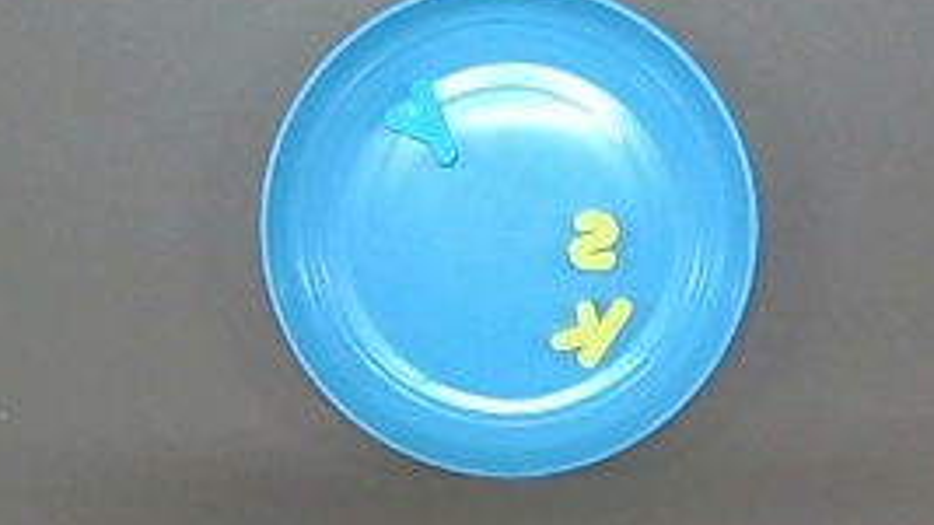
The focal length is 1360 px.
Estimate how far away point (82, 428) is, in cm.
57.1
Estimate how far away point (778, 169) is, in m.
0.560
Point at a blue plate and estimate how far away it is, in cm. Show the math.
Location: (505, 201)
Edges: (264, 227), (757, 227)
Span in pixels = 757 - 264 = 493 px
True span ~ 19.6 cm
Distance = focal length * true span / span in pixels = 1360 * 19.6 / 493 = 54.1 cm
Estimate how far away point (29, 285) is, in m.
0.560
